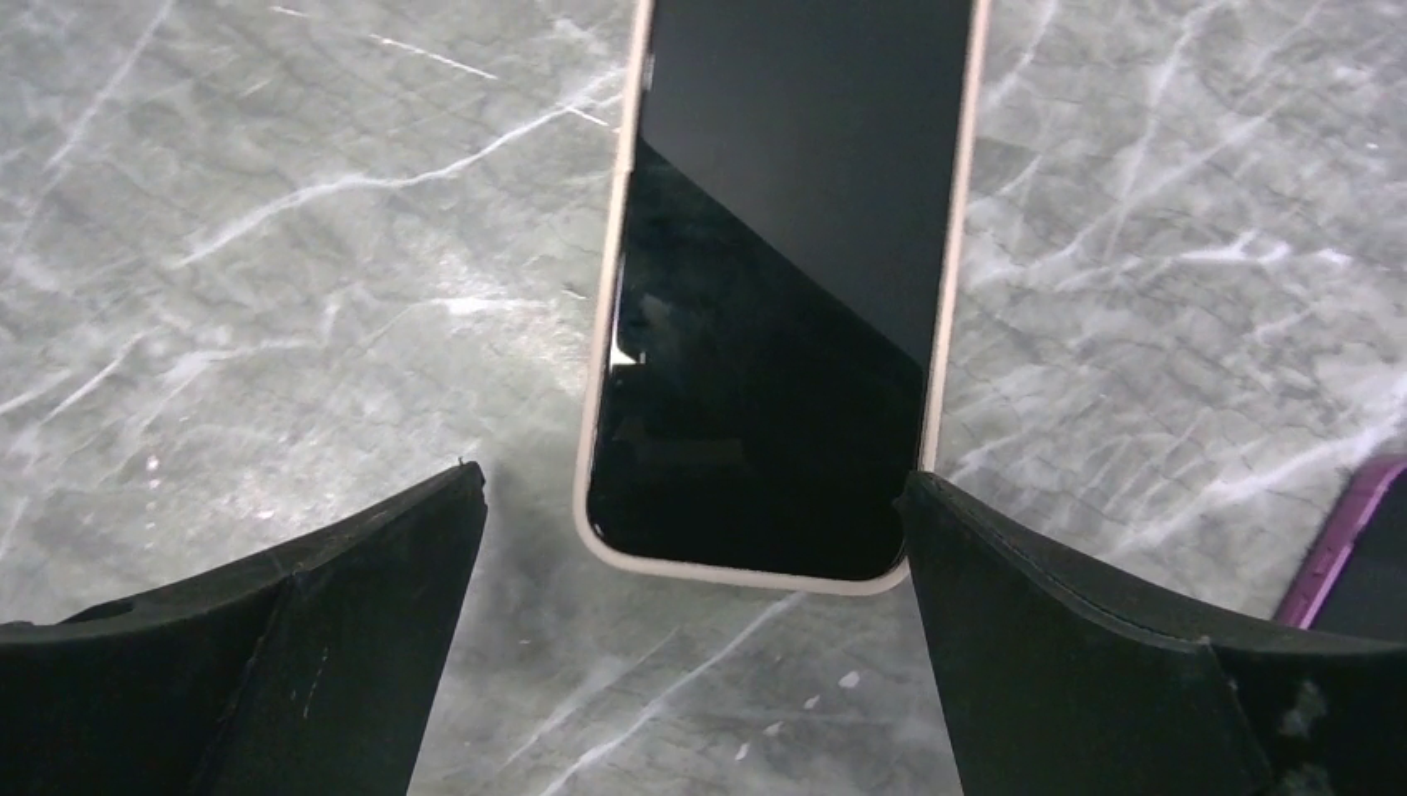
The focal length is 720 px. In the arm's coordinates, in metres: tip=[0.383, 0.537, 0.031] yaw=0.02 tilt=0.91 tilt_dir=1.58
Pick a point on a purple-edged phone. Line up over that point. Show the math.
Purple-edged phone: at (1346, 597)
Spot straight below the gripper: (690, 480)
Offset right in the image: about 0.149 m
Offset up in the image: about -0.028 m
Image right, in the arm's axes = (cos(yaw), sin(yaw)) = (cos(0.02), sin(0.02)) = (1.000, 0.020)
Image up, in the arm's axes = (-sin(yaw), cos(yaw)) = (-0.020, 1.000)
Move = offset right * image right + offset up * image up = 0.149 * (1.000, 0.020) + (-0.028) * (-0.020, 1.000) = (0.150, -0.025) m
Target = tip + move = (0.383, 0.537) + (0.150, -0.025) = (0.533, 0.512) m
Length of the move = sqrt(0.150^2 + (-0.025)^2) = 0.152 m
Lined up already (within 0.02 m)? 0.152 >= 0.02, so no
